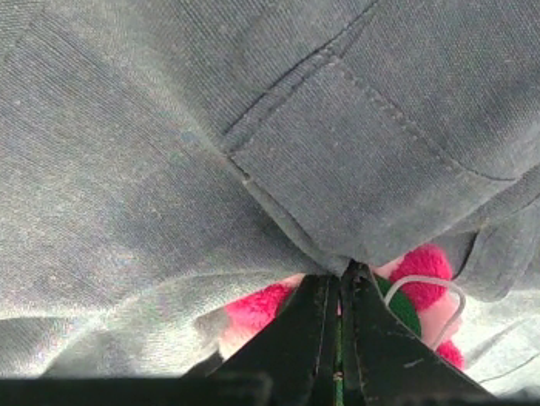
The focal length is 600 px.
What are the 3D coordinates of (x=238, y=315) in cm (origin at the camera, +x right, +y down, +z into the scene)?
(-0.8, 3.0, 16.5)

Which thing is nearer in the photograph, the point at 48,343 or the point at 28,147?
the point at 28,147

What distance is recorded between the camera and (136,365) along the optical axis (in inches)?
7.25

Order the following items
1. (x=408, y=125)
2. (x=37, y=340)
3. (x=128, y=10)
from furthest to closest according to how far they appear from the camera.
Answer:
(x=37, y=340) > (x=408, y=125) > (x=128, y=10)

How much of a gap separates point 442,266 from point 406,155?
0.195 ft

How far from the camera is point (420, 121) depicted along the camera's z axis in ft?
0.381

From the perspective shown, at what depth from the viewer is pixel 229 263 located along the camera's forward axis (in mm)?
137

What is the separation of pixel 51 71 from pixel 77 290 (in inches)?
1.97

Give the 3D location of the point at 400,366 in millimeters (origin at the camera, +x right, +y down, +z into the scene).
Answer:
(18, 22, 81)

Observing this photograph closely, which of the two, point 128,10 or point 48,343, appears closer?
point 128,10

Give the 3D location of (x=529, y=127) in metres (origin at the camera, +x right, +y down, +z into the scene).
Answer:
(0.053, -0.015, 0.117)

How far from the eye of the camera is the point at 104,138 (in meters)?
0.114

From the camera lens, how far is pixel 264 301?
0.523ft

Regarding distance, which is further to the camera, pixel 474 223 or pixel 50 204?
pixel 474 223

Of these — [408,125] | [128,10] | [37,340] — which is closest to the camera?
[128,10]

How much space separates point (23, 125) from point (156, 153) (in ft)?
0.077

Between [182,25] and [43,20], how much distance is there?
0.069 ft

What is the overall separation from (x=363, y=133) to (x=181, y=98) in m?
0.035

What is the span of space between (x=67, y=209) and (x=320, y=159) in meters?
0.050

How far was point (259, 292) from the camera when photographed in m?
0.155

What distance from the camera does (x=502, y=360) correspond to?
345mm

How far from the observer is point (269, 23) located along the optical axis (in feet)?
0.321

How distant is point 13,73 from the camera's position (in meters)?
0.100
